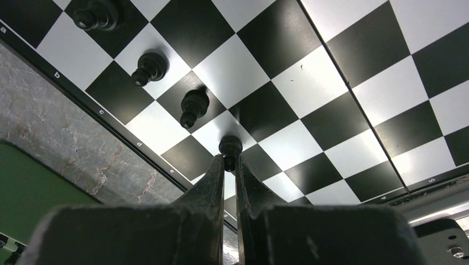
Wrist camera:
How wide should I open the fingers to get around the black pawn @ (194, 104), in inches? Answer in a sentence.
To grasp the black pawn @ (194, 104), the gripper must open about 0.6 inches.
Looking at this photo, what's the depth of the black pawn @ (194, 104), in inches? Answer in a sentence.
The black pawn @ (194, 104) has a depth from the camera of 5.4 inches.
